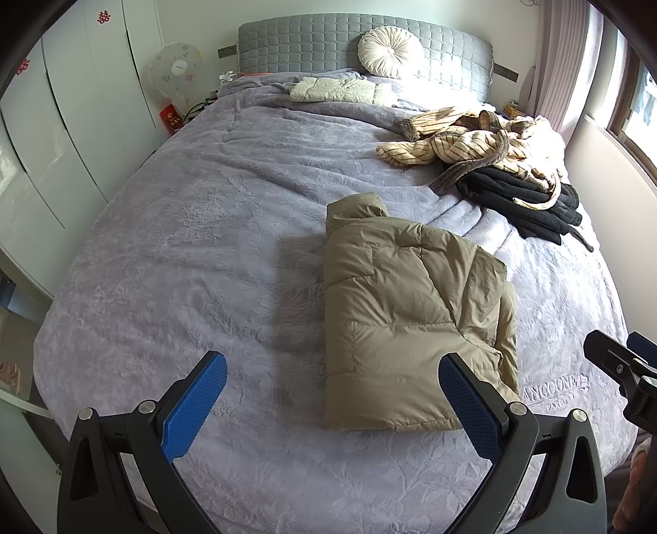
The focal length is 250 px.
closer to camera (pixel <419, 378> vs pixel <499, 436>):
pixel <499, 436>
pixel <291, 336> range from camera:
0.401 meters
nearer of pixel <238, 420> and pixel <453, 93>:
pixel <238, 420>
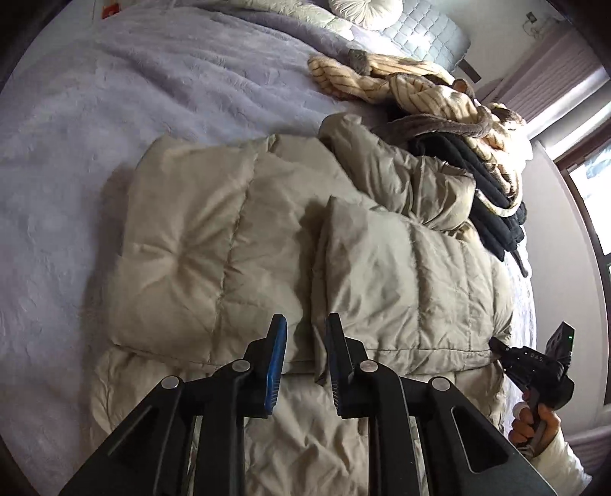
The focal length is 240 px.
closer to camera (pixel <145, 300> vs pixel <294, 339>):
pixel <145, 300>
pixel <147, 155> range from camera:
0.132 meters
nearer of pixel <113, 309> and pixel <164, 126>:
pixel <113, 309>
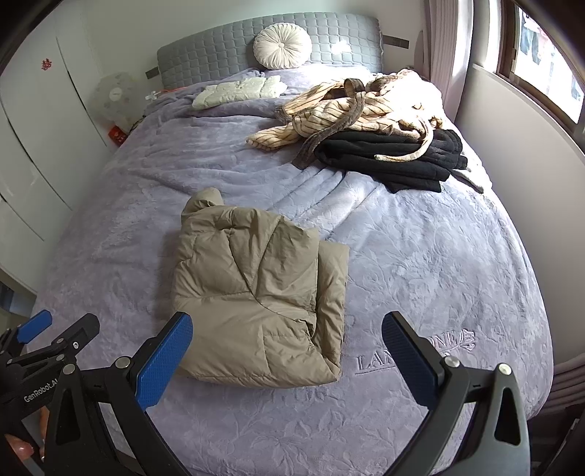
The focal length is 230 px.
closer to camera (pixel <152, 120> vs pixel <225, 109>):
pixel <225, 109>
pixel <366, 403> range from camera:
0.262 meters
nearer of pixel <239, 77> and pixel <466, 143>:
pixel <466, 143>
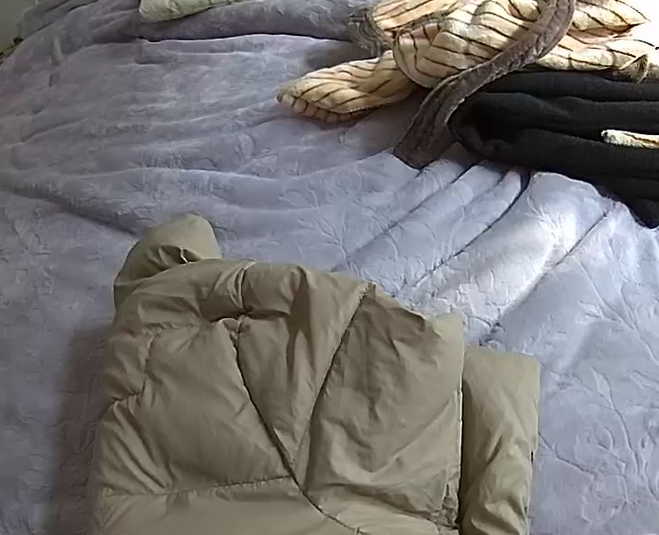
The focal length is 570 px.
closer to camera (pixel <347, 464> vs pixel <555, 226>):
pixel <347, 464>
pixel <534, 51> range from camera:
0.487 meters
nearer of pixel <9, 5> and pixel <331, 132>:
pixel <331, 132>
